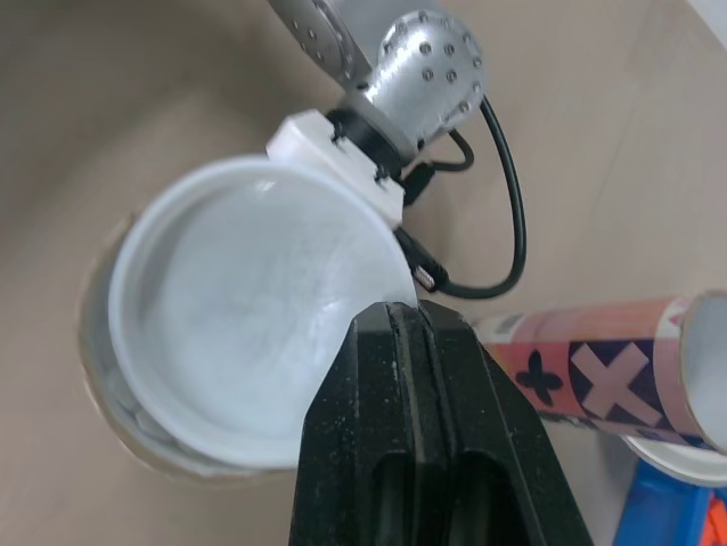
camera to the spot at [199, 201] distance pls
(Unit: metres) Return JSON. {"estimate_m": 0.096}
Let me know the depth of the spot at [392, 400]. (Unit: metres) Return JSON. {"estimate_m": 0.062}
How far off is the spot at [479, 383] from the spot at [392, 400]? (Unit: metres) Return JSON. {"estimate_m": 0.013}
